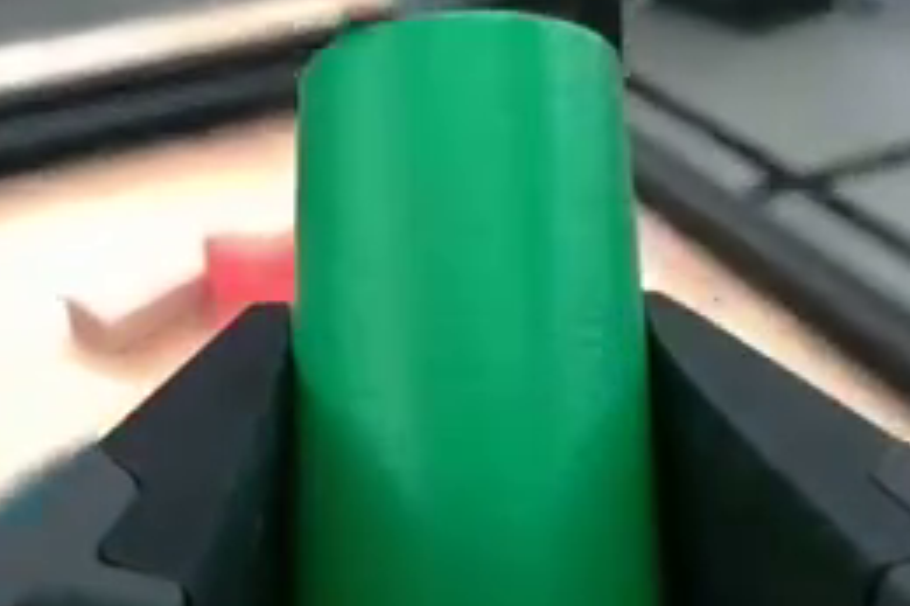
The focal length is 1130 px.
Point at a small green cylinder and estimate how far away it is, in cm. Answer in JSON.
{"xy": [474, 590], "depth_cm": 7.6}
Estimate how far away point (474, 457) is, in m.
0.079
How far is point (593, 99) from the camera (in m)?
0.094
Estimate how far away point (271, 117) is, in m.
0.544
